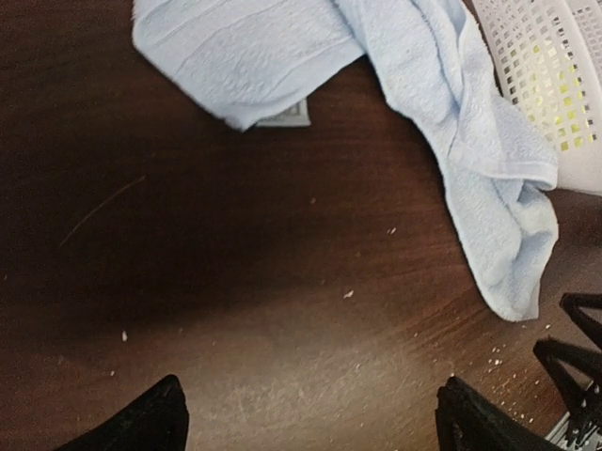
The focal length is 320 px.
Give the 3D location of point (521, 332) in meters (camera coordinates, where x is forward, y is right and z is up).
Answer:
(0.246, 0.203, -0.093)

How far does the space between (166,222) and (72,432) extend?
0.128 meters

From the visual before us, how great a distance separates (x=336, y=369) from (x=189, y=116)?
0.526 ft

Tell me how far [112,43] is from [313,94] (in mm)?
122

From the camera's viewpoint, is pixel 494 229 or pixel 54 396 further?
pixel 494 229

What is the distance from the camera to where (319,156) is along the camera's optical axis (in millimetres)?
173

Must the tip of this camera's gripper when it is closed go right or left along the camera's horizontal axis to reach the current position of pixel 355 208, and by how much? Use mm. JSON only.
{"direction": "right", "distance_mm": 25}

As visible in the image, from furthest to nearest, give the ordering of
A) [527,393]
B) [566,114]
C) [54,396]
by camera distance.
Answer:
[527,393] → [566,114] → [54,396]

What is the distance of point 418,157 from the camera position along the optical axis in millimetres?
201

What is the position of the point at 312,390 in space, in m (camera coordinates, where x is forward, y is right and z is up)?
(0.165, 0.002, -0.088)

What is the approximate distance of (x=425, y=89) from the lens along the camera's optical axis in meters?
0.194

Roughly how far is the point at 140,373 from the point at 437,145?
0.724 ft

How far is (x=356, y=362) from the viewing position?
0.578 ft

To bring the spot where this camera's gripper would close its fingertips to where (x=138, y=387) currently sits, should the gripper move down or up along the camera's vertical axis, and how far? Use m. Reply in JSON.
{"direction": "down", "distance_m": 0.024}

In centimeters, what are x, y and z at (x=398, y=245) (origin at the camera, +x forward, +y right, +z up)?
(19.1, 5.5, -0.7)

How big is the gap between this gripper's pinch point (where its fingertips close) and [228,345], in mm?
70

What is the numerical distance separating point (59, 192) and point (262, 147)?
0.108 m

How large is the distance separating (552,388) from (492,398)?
153mm

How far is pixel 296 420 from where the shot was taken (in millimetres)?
160

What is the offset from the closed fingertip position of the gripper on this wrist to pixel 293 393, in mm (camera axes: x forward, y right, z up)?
(68, -9, -35)

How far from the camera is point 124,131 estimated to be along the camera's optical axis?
0.439 ft

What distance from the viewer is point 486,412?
6.5 cm

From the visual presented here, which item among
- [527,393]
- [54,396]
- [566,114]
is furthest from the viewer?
[527,393]

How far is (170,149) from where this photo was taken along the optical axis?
5.62 inches

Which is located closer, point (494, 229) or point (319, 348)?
point (319, 348)

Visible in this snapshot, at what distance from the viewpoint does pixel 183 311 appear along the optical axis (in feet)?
0.466
